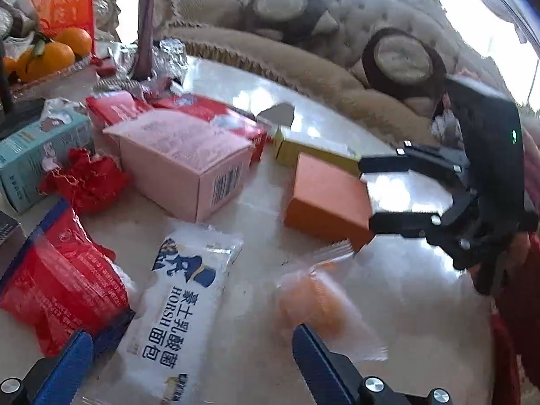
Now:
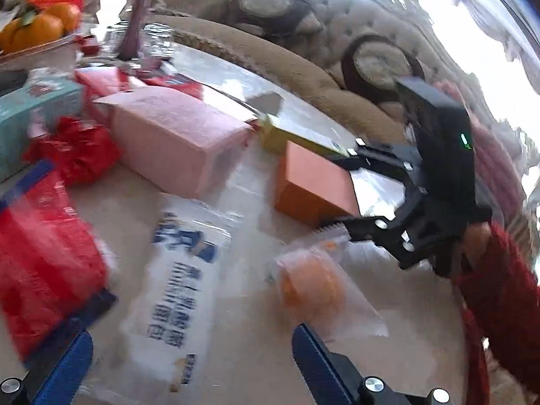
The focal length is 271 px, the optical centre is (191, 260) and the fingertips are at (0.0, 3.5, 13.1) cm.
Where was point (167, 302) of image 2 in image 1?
[162, 325]
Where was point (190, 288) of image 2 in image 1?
[185, 312]
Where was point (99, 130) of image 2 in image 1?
[105, 161]
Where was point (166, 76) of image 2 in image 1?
[174, 96]
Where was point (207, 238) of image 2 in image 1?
[205, 262]
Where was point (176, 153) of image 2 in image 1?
[177, 179]
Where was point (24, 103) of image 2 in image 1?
[35, 140]
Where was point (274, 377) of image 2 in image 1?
[268, 395]
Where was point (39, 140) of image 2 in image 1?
[52, 174]
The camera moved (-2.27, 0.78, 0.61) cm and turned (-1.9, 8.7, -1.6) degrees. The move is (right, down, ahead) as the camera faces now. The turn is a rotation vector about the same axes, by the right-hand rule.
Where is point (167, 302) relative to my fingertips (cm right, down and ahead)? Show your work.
Same point in image 1: (162, 325)
Lens distortion: small
Corrected for the turn = (162, 325) rotated by (1.9, -8.7, 1.6) degrees = (118, 316)
Parallax in x = 118 - 167 = -49 px
Pixels from centre = 118 - 191 = -73 px
Depth = (focal length × move right - pixels from centre × move ahead) / parallax = (271 × (-2.27) - (-73) × 0.61) / (-49) = (-615.17 - (-44.53)) / (-49) = -570.64 / (-49) = 11.6 cm
Right of the camera = (x - centre x) × depth / focal length = (167 - 191) × 11.6 / 271 = -1.0 cm
Down from the camera = (y - centre y) × depth / focal length = (302 - 260) × 11.6 / 271 = 1.8 cm
From the fingertips = (right, down, depth) - fingertips = (-1.0, 1.8, 11.6) - (0.0, 3.5, 13.1) = (-1.0, -1.7, -1.5) cm
Between the fingers? no
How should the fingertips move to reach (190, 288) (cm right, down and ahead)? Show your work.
Same point in image 1: (185, 312)
Lens distortion: small
Corrected for the turn = (185, 312) rotated by (1.9, -8.7, 1.6) degrees = (142, 303)
Parallax in x = 142 - 190 = -48 px
Pixels from centre = 142 - 191 = -49 px
Depth = (focal length × move right - pixels from centre × move ahead) / parallax = (271 × (-2.27) - (-49) × 0.61) / (-48) = (-615.17 - (-29.89)) / (-48) = -585.28 / (-48) = 12.2 cm
Right of the camera = (x - centre x) × depth / focal length = (190 - 191) × 12.2 / 271 = 0.0 cm
Down from the camera = (y - centre y) × depth / focal length = (288 - 260) × 12.2 / 271 = 1.3 cm
From the fingertips = (right, down, depth) - fingertips = (0.0, 1.3, 12.2) - (0.0, 3.5, 13.1) = (0.0, -2.2, -0.9) cm
Between the fingers? no
